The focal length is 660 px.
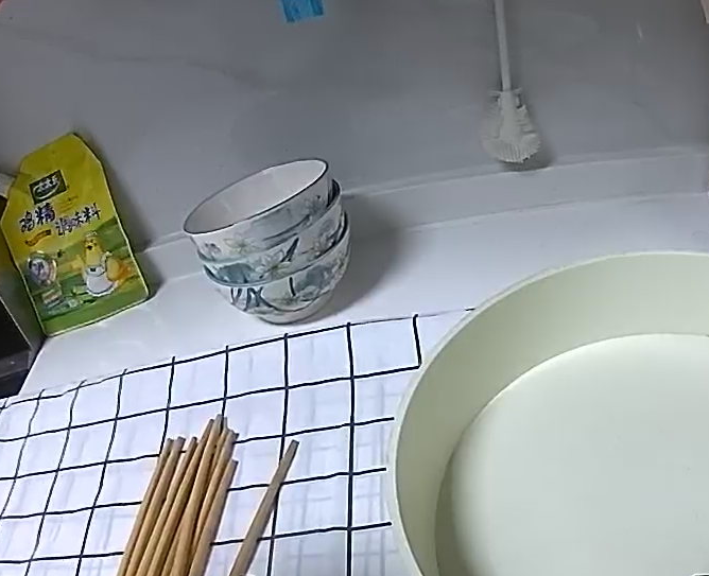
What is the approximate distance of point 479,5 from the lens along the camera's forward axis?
488mm

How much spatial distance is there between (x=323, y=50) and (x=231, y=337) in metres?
0.25

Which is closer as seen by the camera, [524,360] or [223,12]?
[524,360]

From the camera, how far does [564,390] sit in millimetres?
362

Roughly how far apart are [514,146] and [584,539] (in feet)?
1.16

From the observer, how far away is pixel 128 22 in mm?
502

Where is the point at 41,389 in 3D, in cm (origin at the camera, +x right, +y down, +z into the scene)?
(-29.4, 7.8, 55.5)

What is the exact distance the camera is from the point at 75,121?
21.80 inches

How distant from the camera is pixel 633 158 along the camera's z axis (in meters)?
0.55

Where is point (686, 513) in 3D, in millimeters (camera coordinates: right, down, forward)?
(163, 108, 277)

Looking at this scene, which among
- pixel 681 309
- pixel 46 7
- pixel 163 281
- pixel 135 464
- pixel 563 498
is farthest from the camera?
pixel 163 281

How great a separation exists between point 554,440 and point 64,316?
492mm

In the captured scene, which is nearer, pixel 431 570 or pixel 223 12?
pixel 431 570

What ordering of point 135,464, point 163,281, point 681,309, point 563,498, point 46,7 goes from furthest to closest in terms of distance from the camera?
point 163,281 > point 46,7 > point 135,464 > point 681,309 > point 563,498

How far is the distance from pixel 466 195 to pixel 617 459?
318mm

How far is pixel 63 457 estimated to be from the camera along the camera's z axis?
463 millimetres

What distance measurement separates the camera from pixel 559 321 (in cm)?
37.4

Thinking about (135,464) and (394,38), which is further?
(394,38)

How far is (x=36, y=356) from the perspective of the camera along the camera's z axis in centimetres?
60.2

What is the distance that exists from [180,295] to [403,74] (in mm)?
282

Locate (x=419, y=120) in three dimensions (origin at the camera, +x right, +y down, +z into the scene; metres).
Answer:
(0.051, -0.146, 0.550)

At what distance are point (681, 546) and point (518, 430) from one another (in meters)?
0.11

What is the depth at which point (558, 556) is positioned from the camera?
279mm
